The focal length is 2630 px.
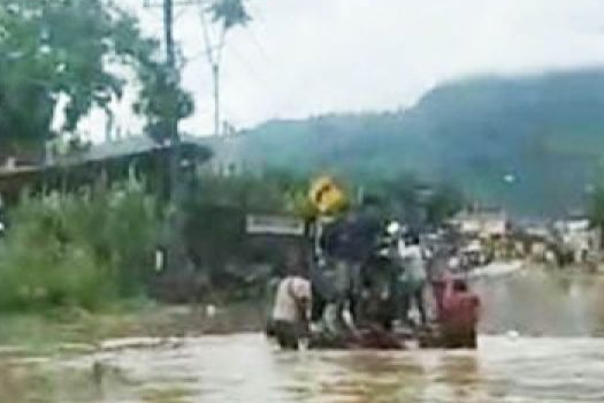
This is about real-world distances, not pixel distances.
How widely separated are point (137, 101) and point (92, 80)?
786mm

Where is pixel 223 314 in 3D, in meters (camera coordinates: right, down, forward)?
(-1.01, 1.46, 33.95)

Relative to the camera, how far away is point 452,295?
2529 centimetres

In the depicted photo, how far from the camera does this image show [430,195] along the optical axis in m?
28.4

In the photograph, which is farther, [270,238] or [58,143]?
[58,143]

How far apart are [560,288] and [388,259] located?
41.0ft

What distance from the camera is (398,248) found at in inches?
1001

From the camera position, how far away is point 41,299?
3154 centimetres

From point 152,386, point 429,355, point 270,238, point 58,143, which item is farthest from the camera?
point 58,143

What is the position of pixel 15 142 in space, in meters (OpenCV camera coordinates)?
(-4.05, -0.84, 37.37)

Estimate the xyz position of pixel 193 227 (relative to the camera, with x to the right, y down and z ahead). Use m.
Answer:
(-1.44, 0.35, 35.21)

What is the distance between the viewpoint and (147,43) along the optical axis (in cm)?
3685

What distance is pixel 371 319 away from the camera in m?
25.1

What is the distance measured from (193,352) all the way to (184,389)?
5.53 m

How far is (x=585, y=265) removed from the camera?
120 ft

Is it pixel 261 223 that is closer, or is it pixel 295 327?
pixel 295 327

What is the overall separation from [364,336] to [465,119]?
297 inches

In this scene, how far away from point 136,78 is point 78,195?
278 cm

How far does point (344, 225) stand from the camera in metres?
25.6

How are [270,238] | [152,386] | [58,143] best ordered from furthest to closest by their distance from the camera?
[58,143], [270,238], [152,386]

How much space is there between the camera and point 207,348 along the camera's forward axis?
84.4 feet

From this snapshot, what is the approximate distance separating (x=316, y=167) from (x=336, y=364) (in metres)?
6.57

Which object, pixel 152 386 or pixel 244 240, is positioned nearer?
pixel 152 386
